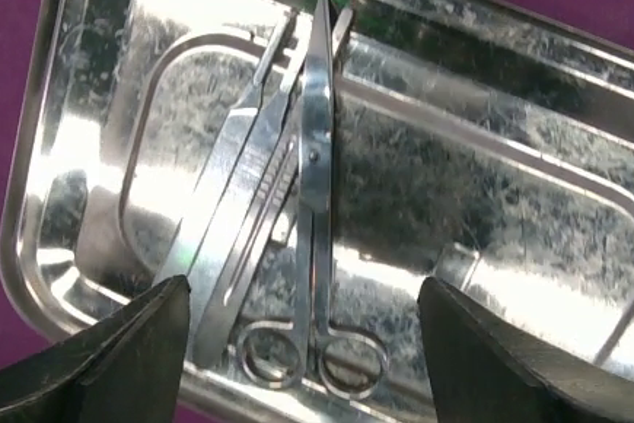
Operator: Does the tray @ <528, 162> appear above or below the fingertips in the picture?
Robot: above
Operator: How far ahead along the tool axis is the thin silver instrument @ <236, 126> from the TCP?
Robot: 6.3 centimetres
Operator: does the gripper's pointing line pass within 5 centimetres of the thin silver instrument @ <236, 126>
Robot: yes
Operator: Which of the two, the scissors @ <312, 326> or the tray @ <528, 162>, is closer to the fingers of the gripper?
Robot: the scissors
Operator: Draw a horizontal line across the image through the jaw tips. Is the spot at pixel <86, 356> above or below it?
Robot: below
